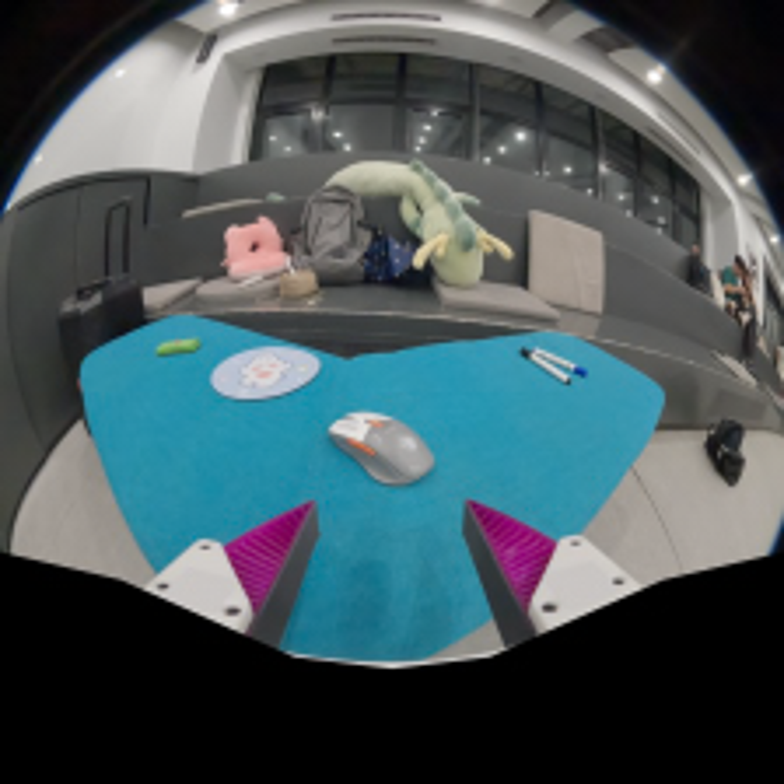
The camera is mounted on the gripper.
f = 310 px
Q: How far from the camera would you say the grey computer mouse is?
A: about 0.309 m
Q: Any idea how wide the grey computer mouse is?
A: about 0.059 m
